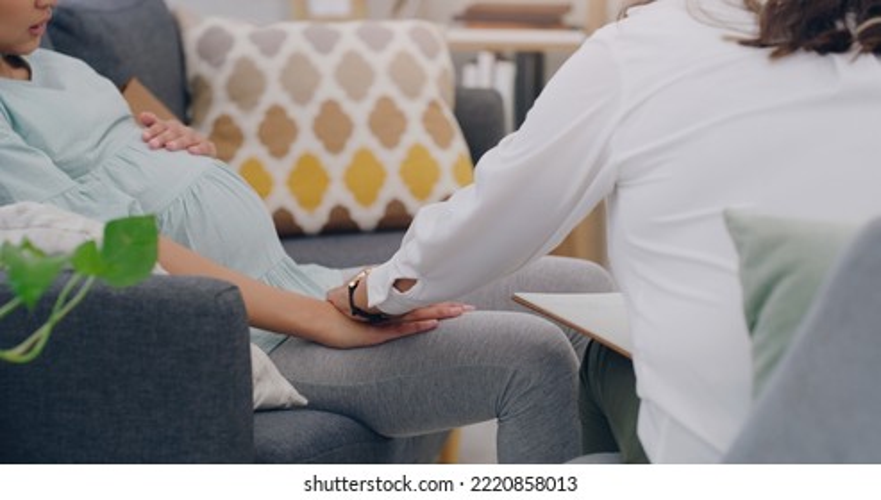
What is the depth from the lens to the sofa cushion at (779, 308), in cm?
234.2
